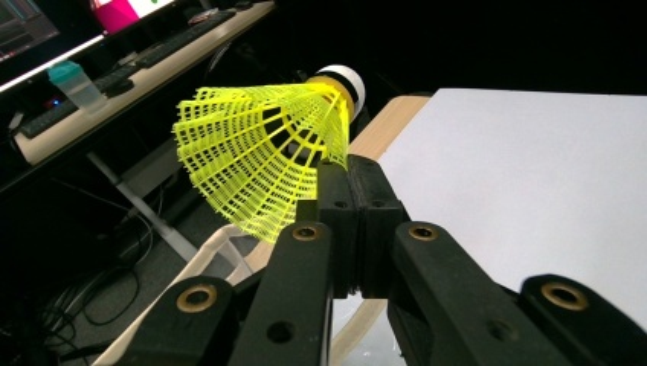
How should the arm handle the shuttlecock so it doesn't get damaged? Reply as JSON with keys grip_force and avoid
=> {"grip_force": "light", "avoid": "crushing or bending the mesh skirt"}
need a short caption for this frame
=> Gripper holding a yellow shuttlecock
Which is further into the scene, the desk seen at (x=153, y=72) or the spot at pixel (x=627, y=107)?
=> the desk seen at (x=153, y=72)
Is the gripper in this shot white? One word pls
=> Black
